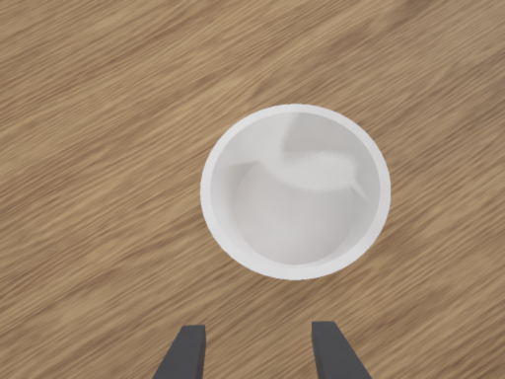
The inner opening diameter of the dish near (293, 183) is 3.1in.
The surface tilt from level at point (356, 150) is 77 degrees.
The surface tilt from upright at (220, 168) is 13 degrees.
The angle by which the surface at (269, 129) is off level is 76 degrees.
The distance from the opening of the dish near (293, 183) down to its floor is 1.1in.
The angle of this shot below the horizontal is 67 degrees.
